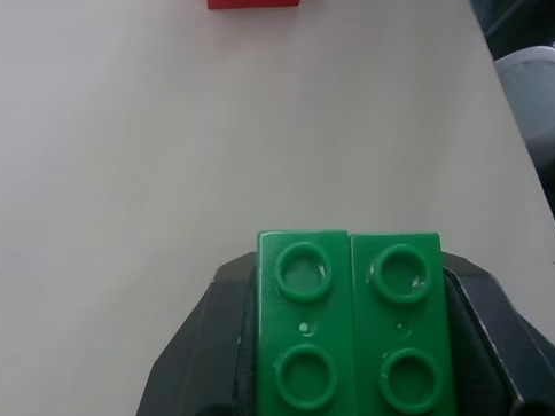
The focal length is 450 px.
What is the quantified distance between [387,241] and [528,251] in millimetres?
61

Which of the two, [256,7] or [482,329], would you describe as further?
[256,7]

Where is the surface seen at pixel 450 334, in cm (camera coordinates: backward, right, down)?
(-7.4, 2.9, 2.1)

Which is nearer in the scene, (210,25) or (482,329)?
(482,329)

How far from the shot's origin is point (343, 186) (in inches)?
4.77

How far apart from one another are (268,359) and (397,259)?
0.027m

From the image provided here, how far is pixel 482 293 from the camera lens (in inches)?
2.84

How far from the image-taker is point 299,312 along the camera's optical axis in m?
0.075

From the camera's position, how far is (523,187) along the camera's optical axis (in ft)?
0.407

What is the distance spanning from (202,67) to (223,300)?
0.089 metres

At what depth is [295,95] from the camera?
0.136m

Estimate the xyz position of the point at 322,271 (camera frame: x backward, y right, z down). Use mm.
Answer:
(-76, 8, 11)

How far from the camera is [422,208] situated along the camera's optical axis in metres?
0.119

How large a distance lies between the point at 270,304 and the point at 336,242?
0.61 inches

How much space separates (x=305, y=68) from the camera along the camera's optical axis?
141 mm

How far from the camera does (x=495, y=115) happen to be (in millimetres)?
136

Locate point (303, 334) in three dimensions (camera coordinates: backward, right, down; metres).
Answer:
(-0.074, 0.004, 0.021)

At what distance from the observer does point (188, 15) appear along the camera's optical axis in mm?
147
